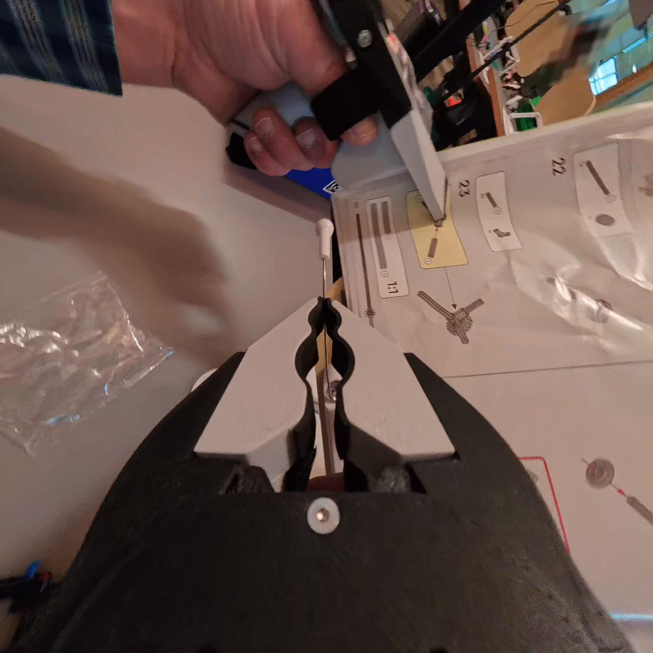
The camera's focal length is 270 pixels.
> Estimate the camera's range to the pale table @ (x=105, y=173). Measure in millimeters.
247 millimeters
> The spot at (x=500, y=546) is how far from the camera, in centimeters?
4.6 centimeters
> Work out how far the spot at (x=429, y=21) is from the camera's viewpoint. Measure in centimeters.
222.9 centimeters
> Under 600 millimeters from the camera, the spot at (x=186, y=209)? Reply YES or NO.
YES
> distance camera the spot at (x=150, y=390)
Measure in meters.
0.242 meters
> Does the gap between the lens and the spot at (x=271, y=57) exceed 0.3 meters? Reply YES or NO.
NO
